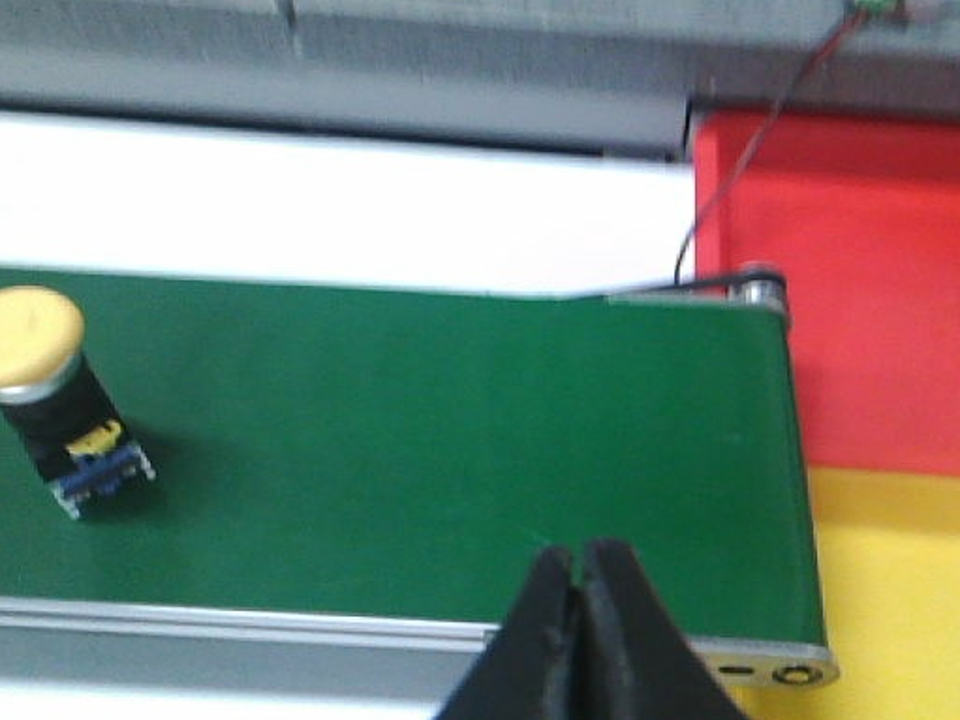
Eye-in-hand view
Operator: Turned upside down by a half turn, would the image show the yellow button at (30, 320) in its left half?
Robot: No
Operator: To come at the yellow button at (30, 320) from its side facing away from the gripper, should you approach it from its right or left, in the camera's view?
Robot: Left
